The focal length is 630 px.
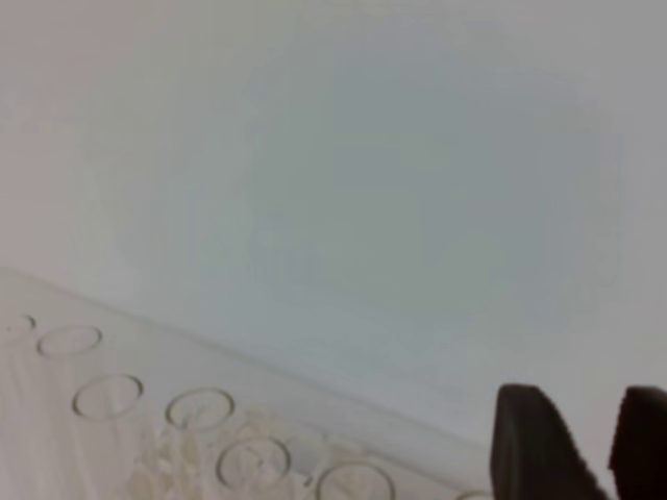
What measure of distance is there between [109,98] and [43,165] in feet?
0.29

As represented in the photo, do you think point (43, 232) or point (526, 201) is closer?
point (526, 201)

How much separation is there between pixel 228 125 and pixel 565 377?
23.1 centimetres

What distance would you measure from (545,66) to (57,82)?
305mm

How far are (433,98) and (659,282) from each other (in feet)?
0.44

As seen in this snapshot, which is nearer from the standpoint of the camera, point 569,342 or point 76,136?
point 569,342

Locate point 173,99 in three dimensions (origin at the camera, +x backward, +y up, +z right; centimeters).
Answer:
(-38.0, 10.1, -8.9)

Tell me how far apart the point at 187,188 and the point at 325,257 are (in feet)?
0.34

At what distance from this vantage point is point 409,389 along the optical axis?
0.38 meters

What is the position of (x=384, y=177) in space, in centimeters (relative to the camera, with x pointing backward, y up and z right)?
(-33.7, 4.8, 3.3)

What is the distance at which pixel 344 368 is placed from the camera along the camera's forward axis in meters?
0.40

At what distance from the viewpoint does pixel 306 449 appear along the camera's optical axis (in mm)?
356

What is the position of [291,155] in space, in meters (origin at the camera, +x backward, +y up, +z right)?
(-0.360, 0.064, -0.017)

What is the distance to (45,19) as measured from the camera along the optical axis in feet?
1.31

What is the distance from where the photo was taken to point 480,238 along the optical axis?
12.58 inches

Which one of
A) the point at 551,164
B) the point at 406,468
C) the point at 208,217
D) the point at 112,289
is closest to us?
the point at 551,164

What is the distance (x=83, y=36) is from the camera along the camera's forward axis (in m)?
0.39

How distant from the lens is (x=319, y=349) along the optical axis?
0.40 meters

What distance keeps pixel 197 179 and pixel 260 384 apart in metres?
0.14

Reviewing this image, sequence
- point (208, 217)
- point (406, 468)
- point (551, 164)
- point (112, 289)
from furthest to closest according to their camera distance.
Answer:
point (112, 289), point (208, 217), point (406, 468), point (551, 164)

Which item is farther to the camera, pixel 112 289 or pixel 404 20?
pixel 112 289

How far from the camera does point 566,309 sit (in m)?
0.31

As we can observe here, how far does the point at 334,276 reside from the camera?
37.8 cm
